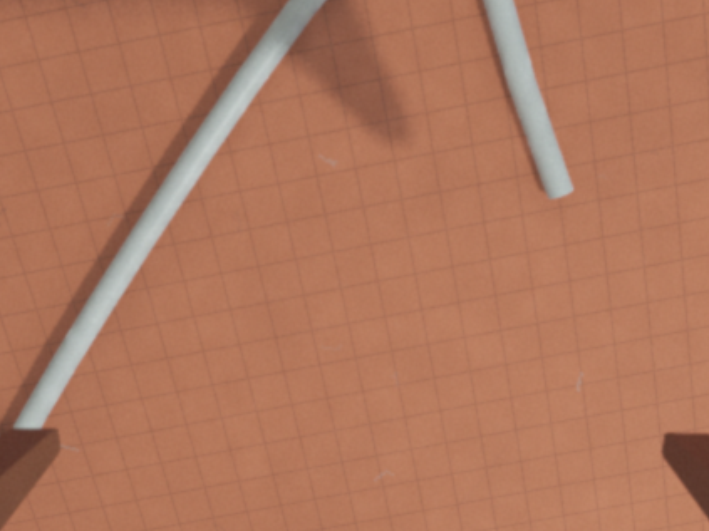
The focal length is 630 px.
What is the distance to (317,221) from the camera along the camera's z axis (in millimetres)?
173

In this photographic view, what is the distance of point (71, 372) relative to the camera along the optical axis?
0.585ft

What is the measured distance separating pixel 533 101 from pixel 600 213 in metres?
0.037

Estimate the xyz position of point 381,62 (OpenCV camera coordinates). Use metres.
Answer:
(0.007, -0.052, 0.164)

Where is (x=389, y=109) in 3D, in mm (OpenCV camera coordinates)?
(9, -41, 167)

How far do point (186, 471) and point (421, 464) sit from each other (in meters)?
0.070

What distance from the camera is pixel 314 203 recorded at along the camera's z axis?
172mm

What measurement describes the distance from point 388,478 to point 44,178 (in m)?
0.128

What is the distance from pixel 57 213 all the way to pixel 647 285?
164mm

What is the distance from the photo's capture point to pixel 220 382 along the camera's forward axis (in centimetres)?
18.3

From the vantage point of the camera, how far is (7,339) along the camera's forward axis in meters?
0.181

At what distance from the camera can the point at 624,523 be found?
0.192m

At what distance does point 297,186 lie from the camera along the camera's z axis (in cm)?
17.1

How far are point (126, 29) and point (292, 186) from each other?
57 mm

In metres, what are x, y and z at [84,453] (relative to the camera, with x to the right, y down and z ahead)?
(-0.080, 0.055, 0.188)

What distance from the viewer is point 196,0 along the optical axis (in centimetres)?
16.1

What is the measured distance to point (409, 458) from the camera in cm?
18.8
